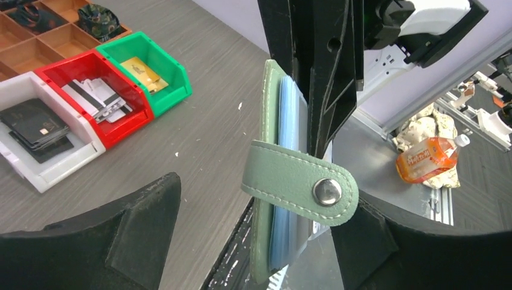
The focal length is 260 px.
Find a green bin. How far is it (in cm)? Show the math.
Position in the image: (136, 45)
Endpoints: (122, 38), (178, 102)
Size in pixels = sqrt((178 - 122)^2 + (102 - 38)^2) = 85 px
True size: about 18.7 cm
Distance = focal length * true size / size in pixels = 260 * 18.7 / 85 = 57.2 cm
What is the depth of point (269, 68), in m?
0.120
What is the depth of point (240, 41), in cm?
86.7
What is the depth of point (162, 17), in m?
0.780
